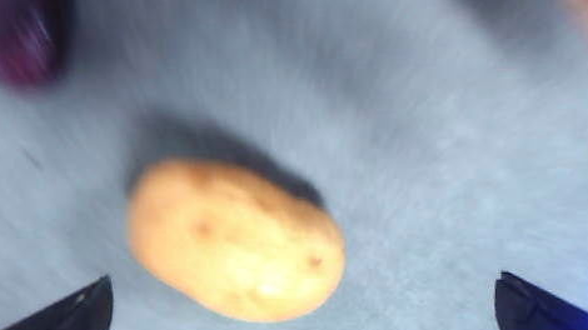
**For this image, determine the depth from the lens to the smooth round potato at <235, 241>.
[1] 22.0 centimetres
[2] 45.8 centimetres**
[1]

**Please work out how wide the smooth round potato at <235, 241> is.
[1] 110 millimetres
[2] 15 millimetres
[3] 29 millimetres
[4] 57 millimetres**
[4]

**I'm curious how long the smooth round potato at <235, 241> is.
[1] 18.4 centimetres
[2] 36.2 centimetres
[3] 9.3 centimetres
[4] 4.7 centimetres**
[3]

